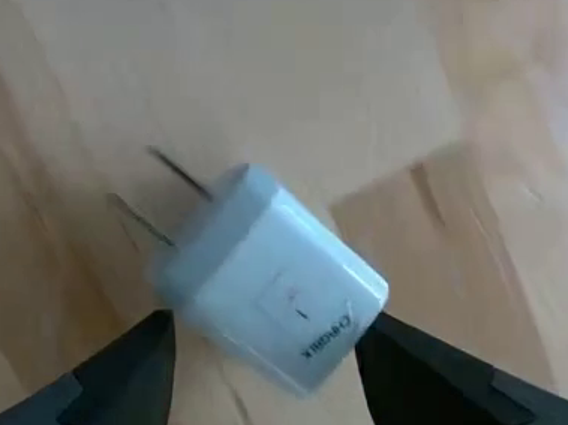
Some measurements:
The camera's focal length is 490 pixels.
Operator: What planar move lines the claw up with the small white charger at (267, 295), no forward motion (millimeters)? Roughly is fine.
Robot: 3 mm to the left and 16 mm up
